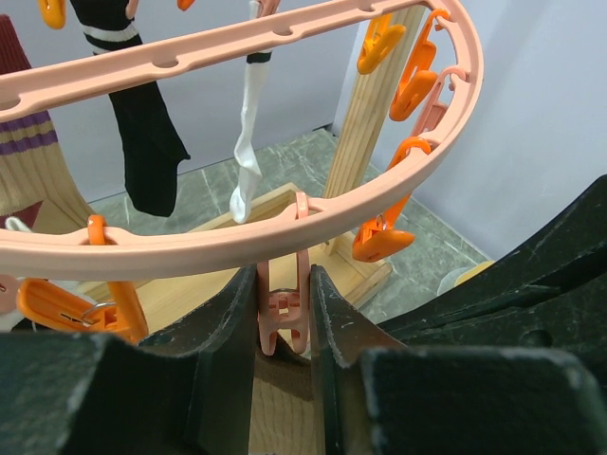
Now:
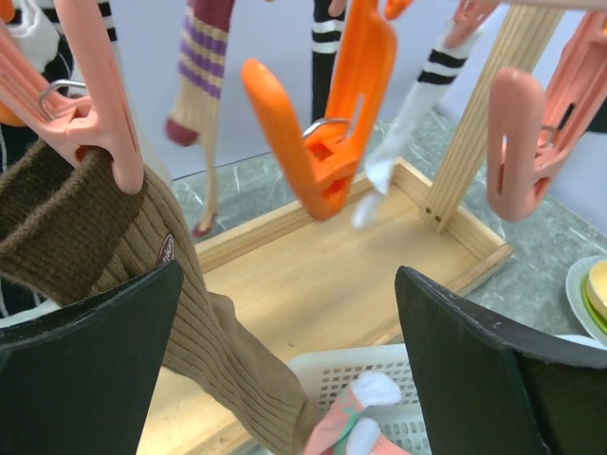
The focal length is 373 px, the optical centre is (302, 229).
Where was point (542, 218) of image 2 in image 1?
[423, 234]
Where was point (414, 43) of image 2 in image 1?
[304, 71]
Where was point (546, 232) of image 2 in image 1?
[425, 247]
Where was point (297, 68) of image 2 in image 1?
[184, 97]
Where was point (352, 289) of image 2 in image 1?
hidden
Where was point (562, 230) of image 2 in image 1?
[439, 244]
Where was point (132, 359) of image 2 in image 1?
on the gripper
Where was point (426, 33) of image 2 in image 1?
[314, 63]
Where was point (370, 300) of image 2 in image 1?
hidden
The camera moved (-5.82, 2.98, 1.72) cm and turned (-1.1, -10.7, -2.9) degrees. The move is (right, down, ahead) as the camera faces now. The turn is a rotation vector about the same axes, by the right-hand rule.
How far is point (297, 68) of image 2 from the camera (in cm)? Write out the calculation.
Same point in image 1: (184, 97)
Lens distortion: small
Corrected for the turn = (184, 97) rotated by (1.1, 10.7, 2.9) degrees = (263, 90)
Disparity in x = 263 - 297 = -34 px
Pixels from centre = 263 - 302 = -39 px
Depth = (focal length * move right - pixels from centre * move ahead) / disparity = (373 * (-5.82) - (-39) * 1.72) / (-34) = (-2170.86 - (-67.08)) / (-34) = -2103.78 / (-34) = 61.9 cm
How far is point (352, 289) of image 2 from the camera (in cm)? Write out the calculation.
Same point in image 1: hidden, so can't triangulate
Estimated depth ≈ 51.1 cm
